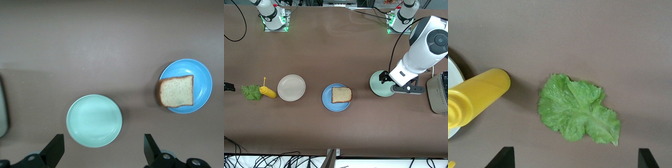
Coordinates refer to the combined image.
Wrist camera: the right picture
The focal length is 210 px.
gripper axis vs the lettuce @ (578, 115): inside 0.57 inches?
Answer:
No
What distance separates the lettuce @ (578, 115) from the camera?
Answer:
14.7 inches
